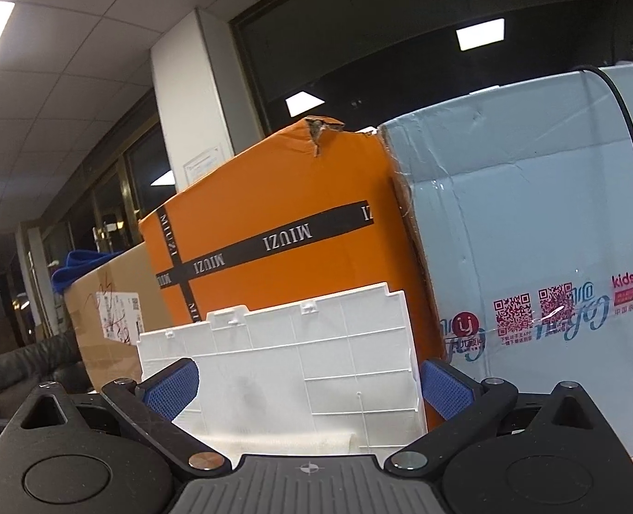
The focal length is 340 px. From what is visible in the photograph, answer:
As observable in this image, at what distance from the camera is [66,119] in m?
2.26

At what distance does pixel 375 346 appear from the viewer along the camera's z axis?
14.3 cm

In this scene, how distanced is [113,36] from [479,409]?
2.58 metres

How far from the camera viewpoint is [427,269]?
203mm

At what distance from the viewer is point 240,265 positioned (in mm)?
230

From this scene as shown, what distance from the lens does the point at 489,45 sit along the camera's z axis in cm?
273.0

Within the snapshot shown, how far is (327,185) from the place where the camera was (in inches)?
7.22

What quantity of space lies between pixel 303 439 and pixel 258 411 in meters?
0.03

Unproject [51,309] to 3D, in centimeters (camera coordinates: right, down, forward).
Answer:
(-346.9, 62.5, 350.1)

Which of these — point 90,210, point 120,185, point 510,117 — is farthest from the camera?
point 90,210

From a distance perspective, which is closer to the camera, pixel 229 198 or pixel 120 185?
pixel 229 198

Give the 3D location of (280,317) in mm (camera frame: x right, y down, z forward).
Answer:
(-17, 28, 160)

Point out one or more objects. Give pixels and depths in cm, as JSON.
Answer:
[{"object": "pale blue carton", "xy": [548, 247], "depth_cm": 17.0}, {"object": "lid", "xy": [295, 353], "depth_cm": 15.7}]

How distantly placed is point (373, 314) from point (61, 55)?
2606 mm

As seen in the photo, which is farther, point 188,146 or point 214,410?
point 188,146

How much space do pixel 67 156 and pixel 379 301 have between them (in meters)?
3.94

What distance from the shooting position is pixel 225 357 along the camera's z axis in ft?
0.57

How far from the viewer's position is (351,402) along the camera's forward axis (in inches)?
5.78
